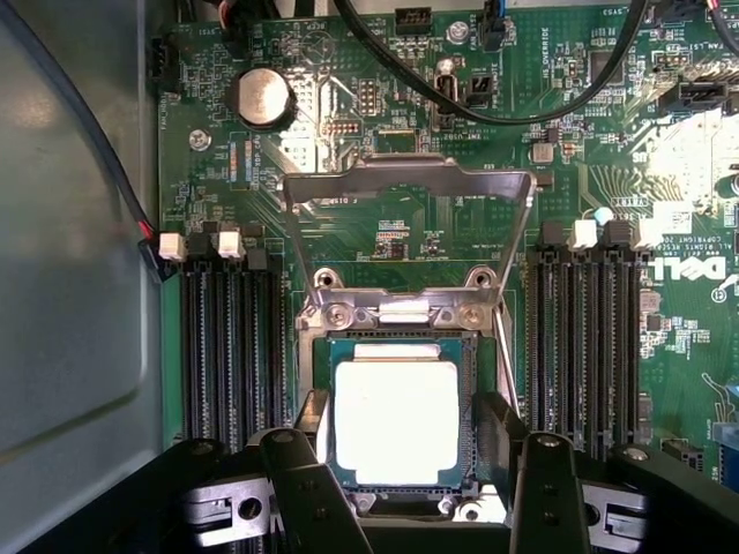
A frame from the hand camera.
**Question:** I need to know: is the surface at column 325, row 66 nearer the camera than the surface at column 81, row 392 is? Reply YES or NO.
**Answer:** NO

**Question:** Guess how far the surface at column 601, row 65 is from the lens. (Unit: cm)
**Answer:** 15.8

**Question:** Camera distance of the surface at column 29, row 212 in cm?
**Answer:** 11.3

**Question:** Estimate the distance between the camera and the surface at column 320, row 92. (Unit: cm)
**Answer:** 16.5

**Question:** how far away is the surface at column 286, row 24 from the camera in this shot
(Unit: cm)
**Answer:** 16.5

